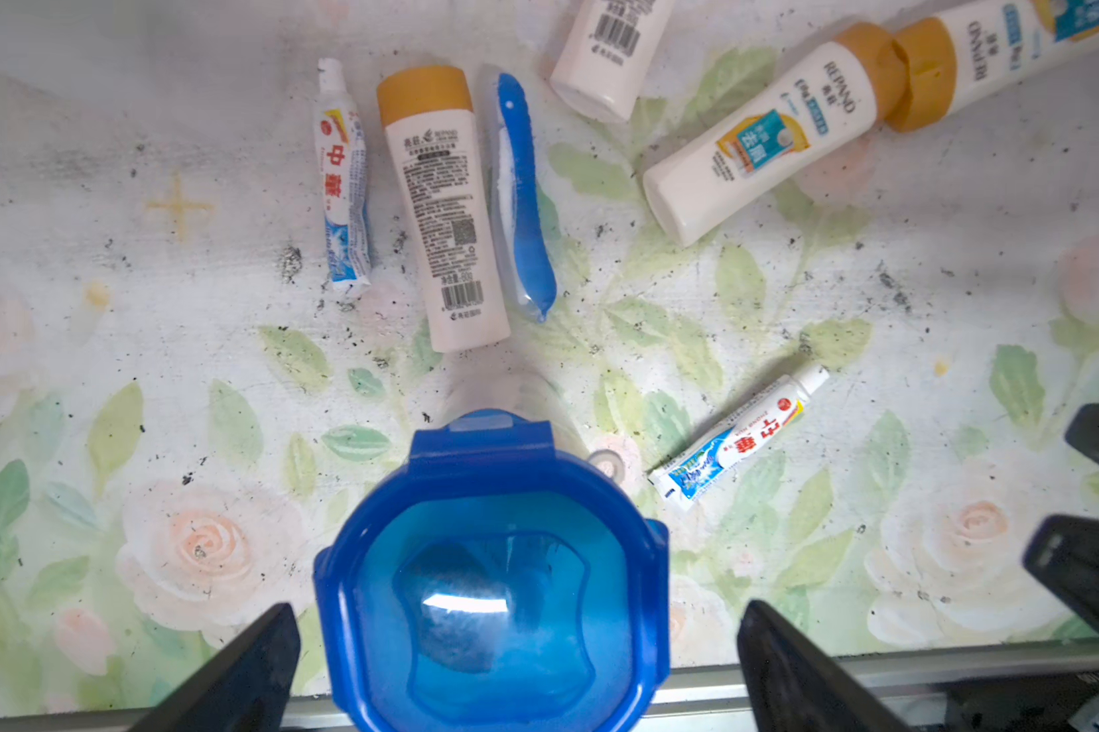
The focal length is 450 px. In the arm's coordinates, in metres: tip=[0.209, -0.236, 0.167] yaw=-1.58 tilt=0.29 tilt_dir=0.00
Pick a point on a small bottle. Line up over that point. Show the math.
Small bottle: at (441, 206)
Going straight down, the gripper lands at: (524, 601)
Error right in the image ≈ -0.037 m
Error up in the image ≈ 0.103 m
Image right, in the arm's axes = (cos(yaw), sin(yaw)) = (cos(-1.58), sin(-1.58)) = (-0.009, -1.000)
Image up, in the arm's axes = (-sin(yaw), cos(yaw)) = (1.000, -0.009)
Move = error right * image right + error up * image up = -0.037 * (-0.009, -1.000) + 0.103 * (1.000, -0.009) = (0.103, 0.036) m
New position = tip + move = (0.209, -0.236) + (0.103, 0.036) = (0.312, -0.200) m
Distance to move = sqrt(0.103^2 + 0.036^2) = 0.109 m
Lined up already (within 0.02 m)? 0.109 >= 0.02, so no
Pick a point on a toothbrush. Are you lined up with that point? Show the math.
Toothbrush: at (522, 192)
Going straight down, the gripper lands at: (524, 601)
Error right in the image ≈ -0.001 m
Error up in the image ≈ 0.111 m
Image right, in the arm's axes = (cos(yaw), sin(yaw)) = (cos(-1.58), sin(-1.58)) = (-0.009, -1.000)
Image up, in the arm's axes = (-sin(yaw), cos(yaw)) = (1.000, -0.009)
Move = error right * image right + error up * image up = -0.001 * (-0.009, -1.000) + 0.111 * (1.000, -0.009) = (0.111, 0.000) m
New position = tip + move = (0.209, -0.236) + (0.111, 0.000) = (0.320, -0.236) m
Distance to move = sqrt(0.111^2 + 0.000^2) = 0.111 m
Lined up (within 0.02 m)? 0.111 >= 0.02, so no
